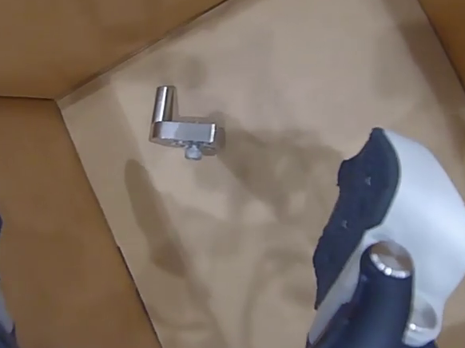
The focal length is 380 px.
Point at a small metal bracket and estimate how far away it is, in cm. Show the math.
Pixel: (200, 136)
Edges: (154, 106), (211, 155)
Size in the image = sqrt((211 - 154)^2 + (155 - 106)^2) = 75 px
Real size ≈ 4.5 cm
Distance = focal length * real size / size in the image = 380 * 4.5 / 75 = 22.8 cm
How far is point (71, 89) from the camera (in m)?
0.258
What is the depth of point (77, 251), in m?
0.222
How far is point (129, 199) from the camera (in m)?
0.252
